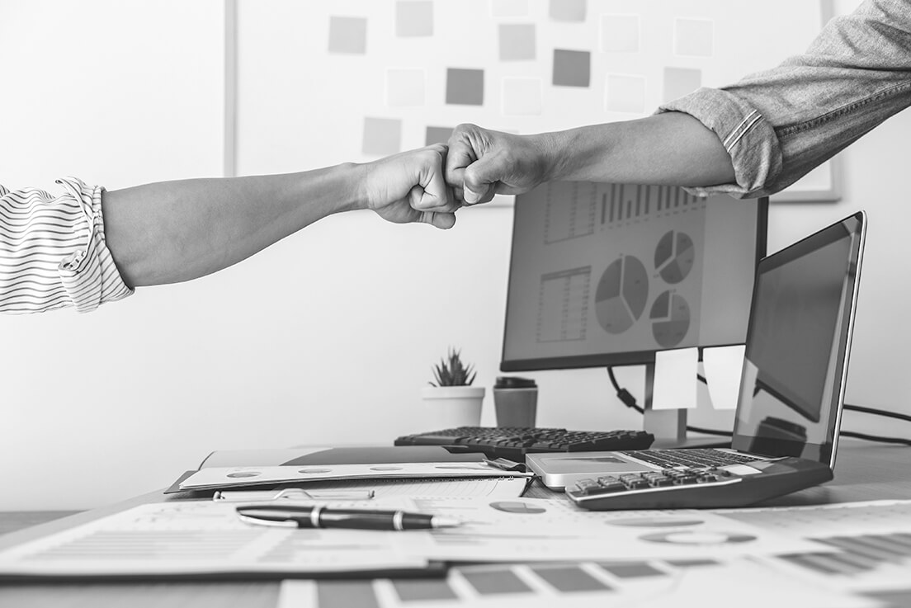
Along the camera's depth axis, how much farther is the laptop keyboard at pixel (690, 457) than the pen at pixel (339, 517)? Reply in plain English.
Along the optical axis, the laptop keyboard at pixel (690, 457) is offset behind the pen at pixel (339, 517) by 26.7 centimeters.

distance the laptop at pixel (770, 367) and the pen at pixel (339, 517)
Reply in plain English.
The direct distance between the laptop at pixel (770, 367) and the pen at pixel (339, 517) works out to 51.7 centimeters.

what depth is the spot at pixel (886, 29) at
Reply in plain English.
The estimated depth of the spot at pixel (886, 29) from the camera is 119.4 centimeters.

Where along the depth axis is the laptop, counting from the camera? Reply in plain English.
From the look of it, the laptop is 117.6 centimeters from the camera.

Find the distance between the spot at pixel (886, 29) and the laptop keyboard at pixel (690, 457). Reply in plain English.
The 3D distance between the spot at pixel (886, 29) and the laptop keyboard at pixel (690, 457) comes to 46.6 centimeters.

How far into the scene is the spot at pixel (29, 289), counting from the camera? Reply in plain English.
The estimated depth of the spot at pixel (29, 289) from the camera is 123.1 centimeters.

